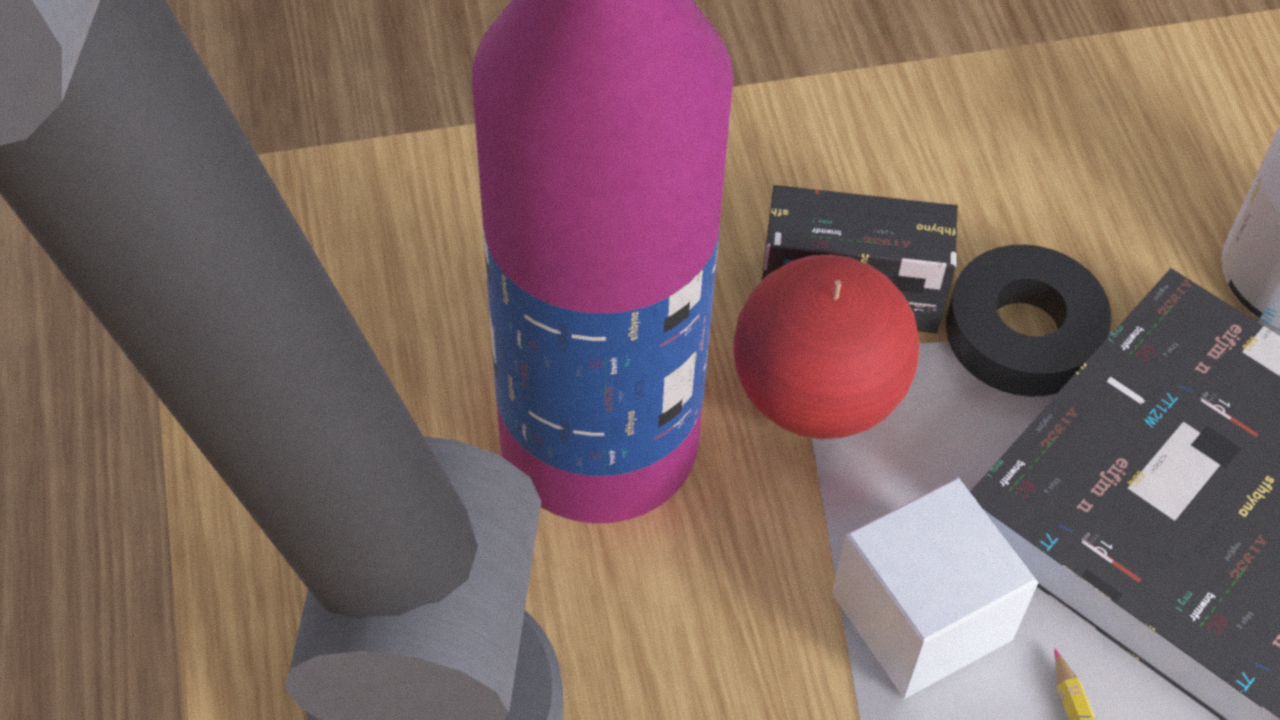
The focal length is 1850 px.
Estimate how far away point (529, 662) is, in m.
0.716
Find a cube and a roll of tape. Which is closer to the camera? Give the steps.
Cube: at (932, 586), depth ≈ 71.6 cm
Roll of tape: at (1039, 288), depth ≈ 84.8 cm
Depths: 71.6 < 84.8
Closer to the camera: cube
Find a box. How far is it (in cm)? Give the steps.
Pixel: (870, 239)
Edges: (765, 249), (954, 270)
Apparent size = √((954 - 765)² + (270 - 249)²) = 190 px
True size ≈ 8.3 cm
Distance from the camera = focal length · true size / apparent size = 1850 · 8.3 / 190 = 80.8 cm
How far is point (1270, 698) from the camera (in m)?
0.721
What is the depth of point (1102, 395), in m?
0.798
